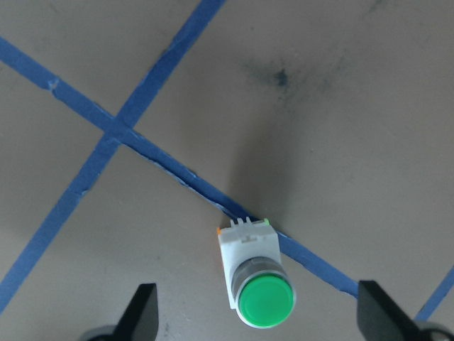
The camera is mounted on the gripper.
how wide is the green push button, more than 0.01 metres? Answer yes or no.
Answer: yes
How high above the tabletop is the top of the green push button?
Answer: It reaches 0.062 metres.
